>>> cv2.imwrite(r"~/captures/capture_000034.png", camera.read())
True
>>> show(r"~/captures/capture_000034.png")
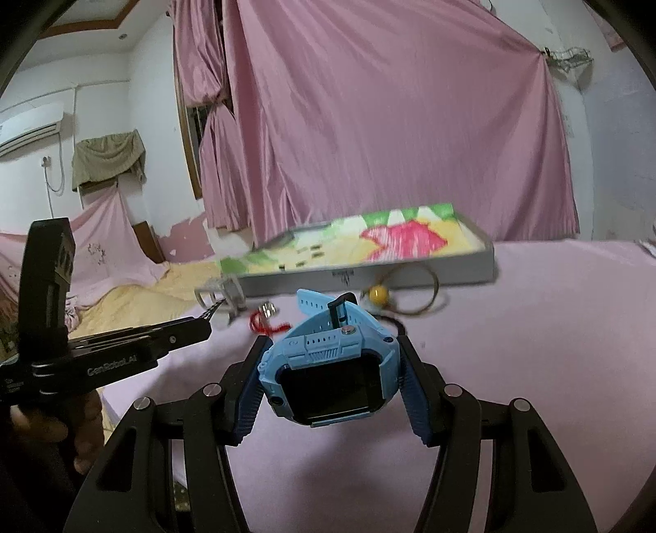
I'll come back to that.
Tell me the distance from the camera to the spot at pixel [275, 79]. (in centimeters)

91.5

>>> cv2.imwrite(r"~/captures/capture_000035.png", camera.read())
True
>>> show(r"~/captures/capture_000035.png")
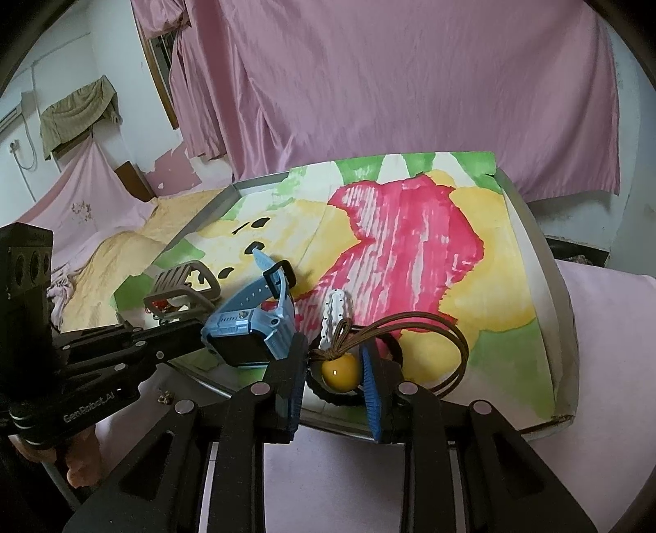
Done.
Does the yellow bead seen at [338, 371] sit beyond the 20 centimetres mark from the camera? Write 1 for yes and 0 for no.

0

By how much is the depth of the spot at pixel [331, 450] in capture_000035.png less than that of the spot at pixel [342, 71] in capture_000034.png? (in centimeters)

76.0

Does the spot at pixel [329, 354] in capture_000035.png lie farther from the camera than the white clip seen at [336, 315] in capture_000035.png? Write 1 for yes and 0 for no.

0

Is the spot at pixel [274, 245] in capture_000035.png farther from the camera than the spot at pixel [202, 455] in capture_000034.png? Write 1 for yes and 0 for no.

1

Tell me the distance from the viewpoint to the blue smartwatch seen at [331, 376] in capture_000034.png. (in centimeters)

8.5

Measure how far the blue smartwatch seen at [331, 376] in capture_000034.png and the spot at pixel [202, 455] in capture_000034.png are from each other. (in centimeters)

5.2

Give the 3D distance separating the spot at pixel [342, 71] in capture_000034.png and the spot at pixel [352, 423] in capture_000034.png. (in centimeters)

126.1

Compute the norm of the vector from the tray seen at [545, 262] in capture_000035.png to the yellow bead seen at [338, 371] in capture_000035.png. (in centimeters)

14.3

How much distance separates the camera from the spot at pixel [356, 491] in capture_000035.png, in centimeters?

8.8

